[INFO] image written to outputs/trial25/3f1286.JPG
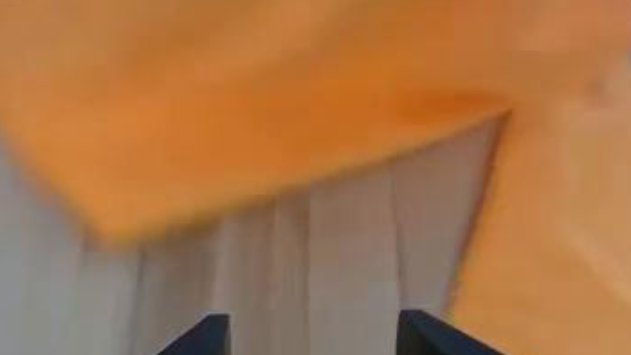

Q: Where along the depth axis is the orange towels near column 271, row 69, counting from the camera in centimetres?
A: 31.6 centimeters
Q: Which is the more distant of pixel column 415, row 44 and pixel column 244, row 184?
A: Pixel column 415, row 44
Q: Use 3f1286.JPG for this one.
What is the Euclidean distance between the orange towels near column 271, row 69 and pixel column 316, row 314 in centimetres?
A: 13.3 centimeters
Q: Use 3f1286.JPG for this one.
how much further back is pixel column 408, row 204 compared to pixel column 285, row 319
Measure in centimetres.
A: 4.8 centimeters
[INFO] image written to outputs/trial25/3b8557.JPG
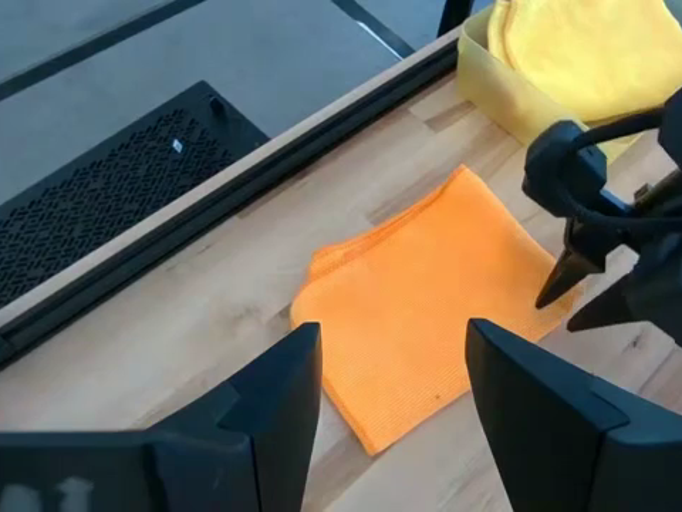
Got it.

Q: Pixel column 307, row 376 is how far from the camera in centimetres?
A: 8.5 centimeters
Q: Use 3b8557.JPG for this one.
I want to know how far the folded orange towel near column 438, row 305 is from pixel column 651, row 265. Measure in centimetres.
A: 16.2 centimeters
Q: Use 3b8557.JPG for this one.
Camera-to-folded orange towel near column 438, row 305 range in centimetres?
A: 37.0 centimeters
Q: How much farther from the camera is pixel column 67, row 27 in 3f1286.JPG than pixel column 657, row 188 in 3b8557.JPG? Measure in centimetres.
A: 4.7 centimeters
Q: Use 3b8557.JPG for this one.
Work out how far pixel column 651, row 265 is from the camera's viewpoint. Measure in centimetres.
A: 23.7 centimeters
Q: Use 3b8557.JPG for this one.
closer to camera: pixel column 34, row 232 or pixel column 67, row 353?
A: Pixel column 67, row 353
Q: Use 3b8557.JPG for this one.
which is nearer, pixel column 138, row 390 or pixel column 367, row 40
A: Pixel column 138, row 390
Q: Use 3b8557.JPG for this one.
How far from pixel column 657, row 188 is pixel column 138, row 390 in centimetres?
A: 36.7 centimeters
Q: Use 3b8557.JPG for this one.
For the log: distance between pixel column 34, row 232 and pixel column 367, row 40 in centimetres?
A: 138.4 centimeters
